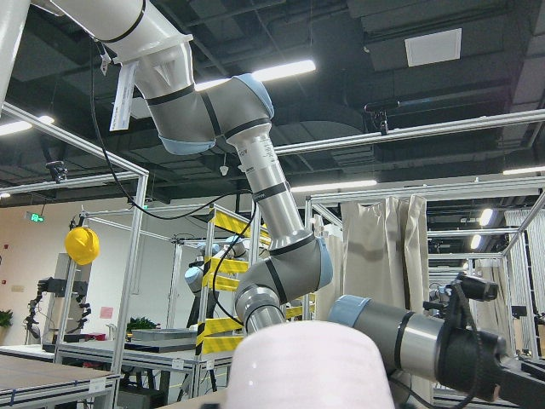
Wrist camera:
i need the depth for the spot at pixel 71,181
Report lengths in centimeters. Leave out the unit.
Answer:
217.8
Given 75 cm, is the spot at pixel 121,352 nearer the camera than that?
Answer:
no
How far does the camera sit from the spot at pixel 289,271 in centimeters? Leave out the unit.
Answer:
82.6
The spot at pixel 391,211 — depth in centimeters? Leave out the unit.
Answer:
192.1
The spot at pixel 220,84 — depth in centimeters? Leave out the unit.
Answer:
88.7
How far is it from the spot at pixel 71,181 over to the spot at pixel 391,211 in centimeters? Leave out the unit.
Answer:
171.6
The spot at pixel 306,333 — depth in centimeters? Leave out the unit.
Answer:
13.0
Estimate the distance between the camera and the spot at pixel 304,367. Report lengths in centimeters. Leave out the unit.
Answer:
11.7
